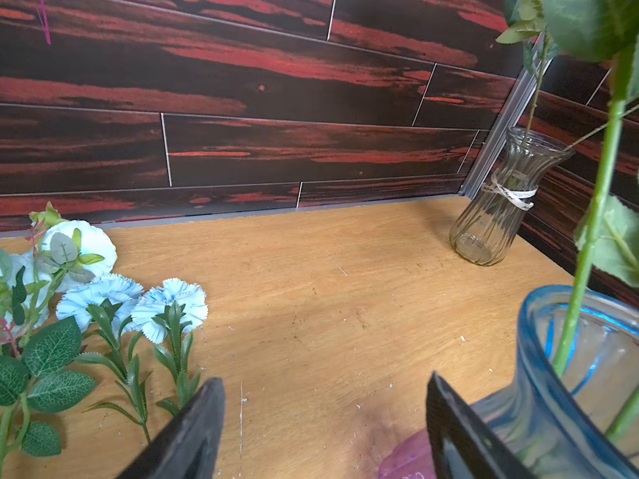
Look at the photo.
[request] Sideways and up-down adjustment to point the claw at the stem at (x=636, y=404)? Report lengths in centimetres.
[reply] right: 15.2 centimeters; down: 4.3 centimeters
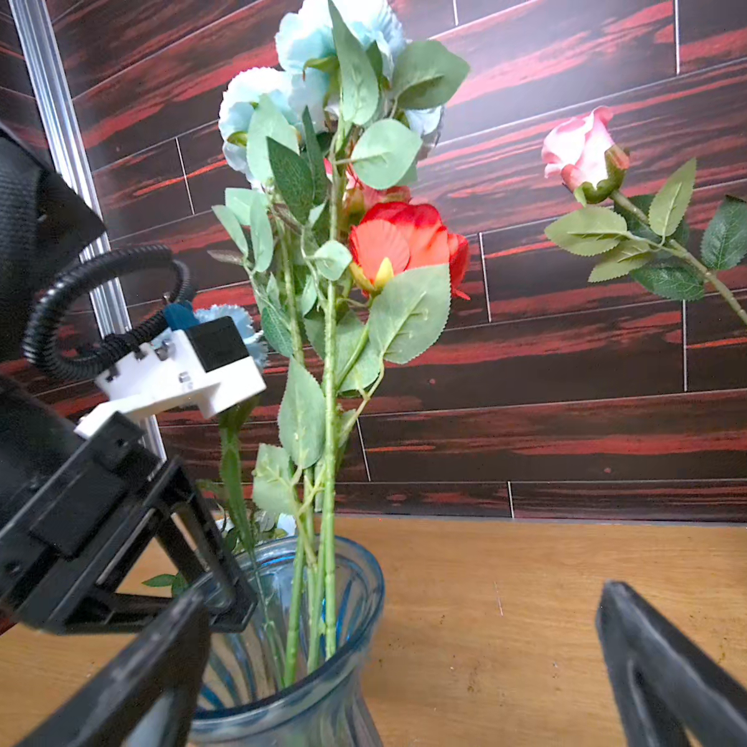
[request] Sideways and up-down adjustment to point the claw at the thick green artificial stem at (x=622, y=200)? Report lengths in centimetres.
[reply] right: 17.2 centimeters; up: 5.3 centimeters
